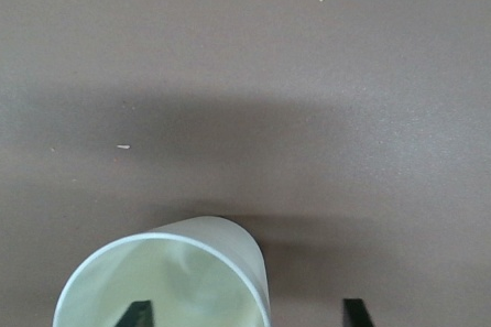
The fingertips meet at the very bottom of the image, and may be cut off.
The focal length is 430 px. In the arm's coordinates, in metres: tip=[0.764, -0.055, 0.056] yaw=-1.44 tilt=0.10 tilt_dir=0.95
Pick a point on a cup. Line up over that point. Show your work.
Cup: at (174, 324)
Spot straight below the gripper: (262, 269)
Gap right in the image: about -0.041 m
Gap up in the image: about -0.022 m
Image right, in the arm's axes = (cos(yaw), sin(yaw)) = (cos(-1.44), sin(-1.44)) = (0.130, -0.991)
Image up, in the arm's axes = (-sin(yaw), cos(yaw)) = (0.991, 0.130)
Move = gap right * image right + gap up * image up = -0.041 * (0.130, -0.991) + (-0.022) * (0.991, 0.130) = (-0.027, 0.038) m
New position = tip + move = (0.764, -0.055) + (-0.027, 0.038) = (0.737, -0.017) m
Length of the move = sqrt((-0.027)^2 + 0.038^2) = 0.047 m
Lined up before the move (within 0.02 m)? 0.047 >= 0.02, so no
